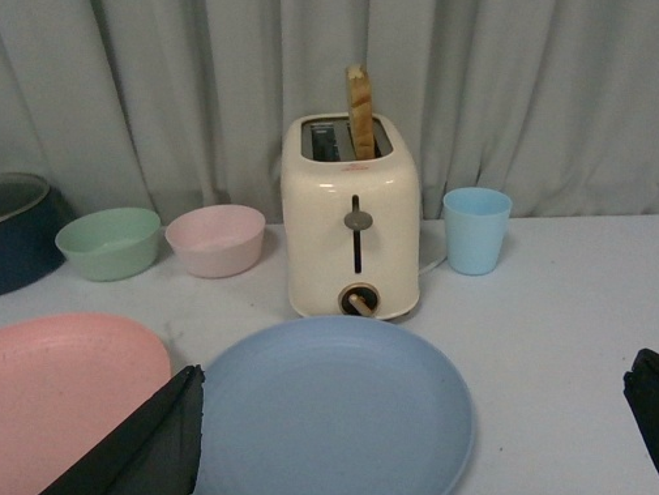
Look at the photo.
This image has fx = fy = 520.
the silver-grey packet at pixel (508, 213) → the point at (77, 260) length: no silver-grey packet visible
dist the point at (226, 116) to the point at (33, 261): 281 mm
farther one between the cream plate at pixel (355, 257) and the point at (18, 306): not in the image
the pink plate distance to camera: 444 mm
the light blue plate at pixel (333, 429) distance from lens: 407 mm
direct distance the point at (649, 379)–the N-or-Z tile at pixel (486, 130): N-or-Z tile not visible
the point at (341, 397) depth (from camera): 436 mm
